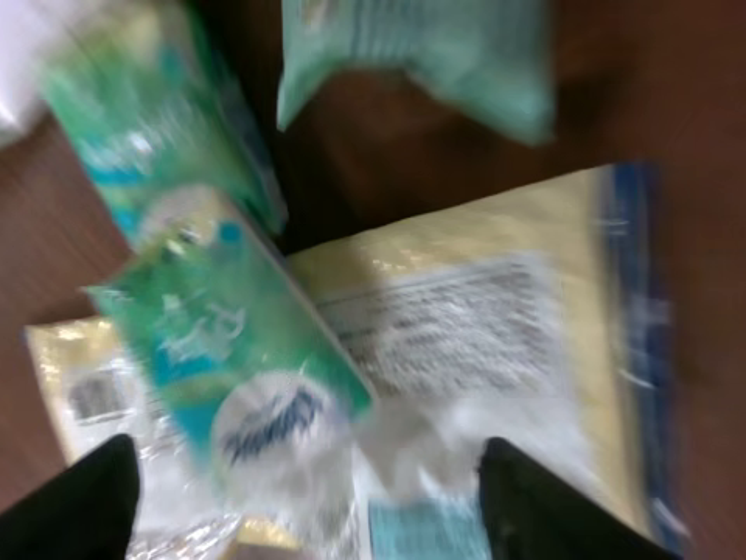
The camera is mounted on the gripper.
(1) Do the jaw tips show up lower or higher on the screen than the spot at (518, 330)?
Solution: lower
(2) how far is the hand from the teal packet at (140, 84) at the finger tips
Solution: 11.0 centimeters
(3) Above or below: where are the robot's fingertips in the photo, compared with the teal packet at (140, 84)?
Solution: below
